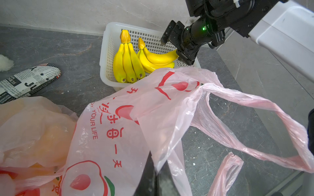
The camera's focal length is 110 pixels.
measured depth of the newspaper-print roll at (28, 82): 29.2 cm
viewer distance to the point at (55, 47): 40.3 cm
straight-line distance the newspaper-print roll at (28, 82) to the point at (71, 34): 25.7 cm
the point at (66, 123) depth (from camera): 21.7 cm
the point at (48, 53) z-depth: 38.4 cm
